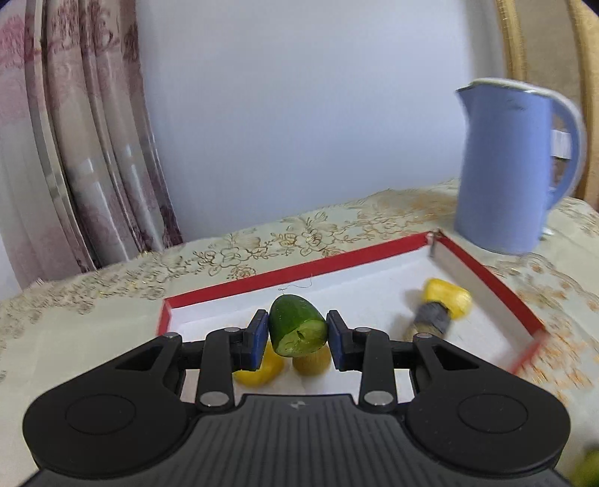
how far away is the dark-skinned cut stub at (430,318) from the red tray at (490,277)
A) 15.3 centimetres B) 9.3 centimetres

B)

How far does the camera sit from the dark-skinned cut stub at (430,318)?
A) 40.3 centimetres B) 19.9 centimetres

B)

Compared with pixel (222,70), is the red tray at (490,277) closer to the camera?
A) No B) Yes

B)

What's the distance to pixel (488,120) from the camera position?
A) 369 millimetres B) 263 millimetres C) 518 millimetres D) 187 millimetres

B)

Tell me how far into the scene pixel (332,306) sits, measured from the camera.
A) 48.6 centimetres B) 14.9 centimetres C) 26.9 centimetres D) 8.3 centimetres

C)

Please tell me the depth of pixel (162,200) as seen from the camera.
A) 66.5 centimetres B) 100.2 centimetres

B)

